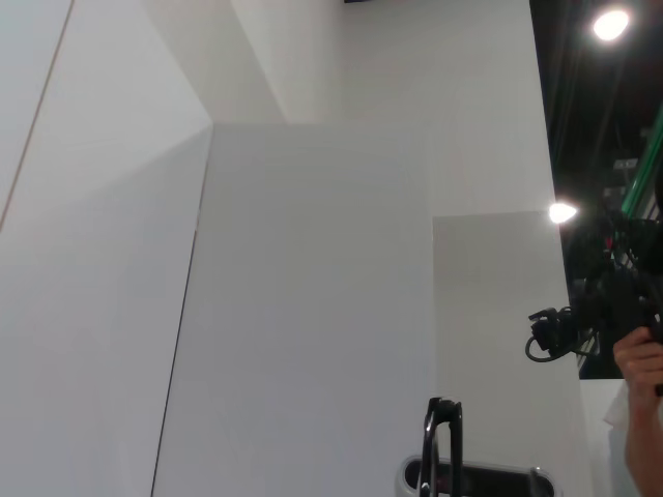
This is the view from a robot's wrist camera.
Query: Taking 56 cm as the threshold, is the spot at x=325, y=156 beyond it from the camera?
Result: Yes
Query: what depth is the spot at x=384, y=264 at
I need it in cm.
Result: 96.0 cm, roughly.
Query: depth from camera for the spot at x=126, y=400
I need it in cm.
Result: That's 81.9 cm.
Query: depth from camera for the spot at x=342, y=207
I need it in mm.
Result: Roughly 1016 mm from the viewpoint.
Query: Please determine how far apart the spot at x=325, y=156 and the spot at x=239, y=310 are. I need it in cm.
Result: Around 29.8 cm.
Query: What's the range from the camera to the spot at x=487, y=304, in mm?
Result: Roughly 1796 mm from the viewpoint.
